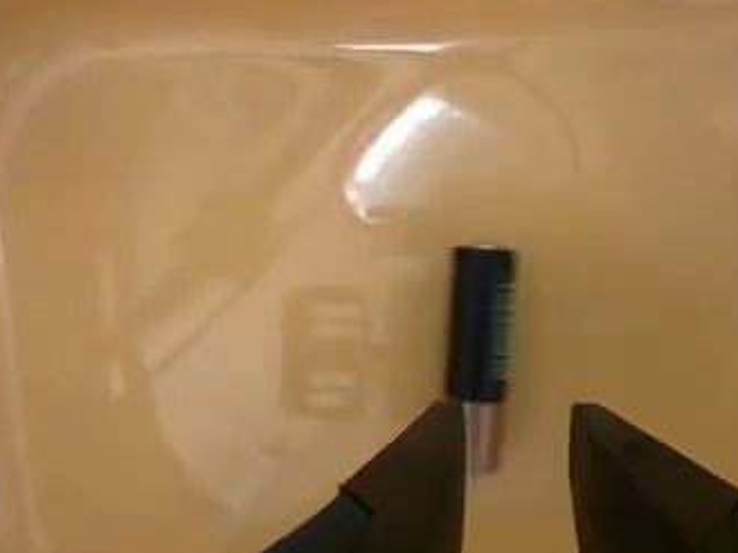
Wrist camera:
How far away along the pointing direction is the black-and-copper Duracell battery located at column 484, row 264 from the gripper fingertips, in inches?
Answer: 2.5 in
